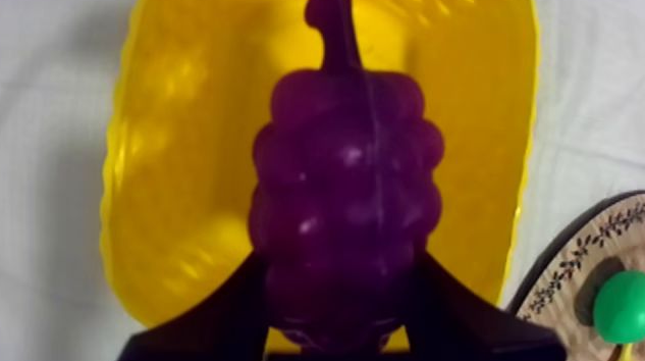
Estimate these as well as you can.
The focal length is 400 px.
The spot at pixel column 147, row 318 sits 16.4cm from the camera.
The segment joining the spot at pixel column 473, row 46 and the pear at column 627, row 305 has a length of 24.7cm.
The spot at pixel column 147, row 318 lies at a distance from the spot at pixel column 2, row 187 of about 23.3cm.
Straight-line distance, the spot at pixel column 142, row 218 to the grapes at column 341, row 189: 12.5cm.
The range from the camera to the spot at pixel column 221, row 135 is 26.3cm.
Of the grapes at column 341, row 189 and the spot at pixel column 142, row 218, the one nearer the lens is the grapes at column 341, row 189.
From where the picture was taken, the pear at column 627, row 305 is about 24.2cm away.
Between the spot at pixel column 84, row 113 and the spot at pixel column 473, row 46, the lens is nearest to the spot at pixel column 473, row 46.
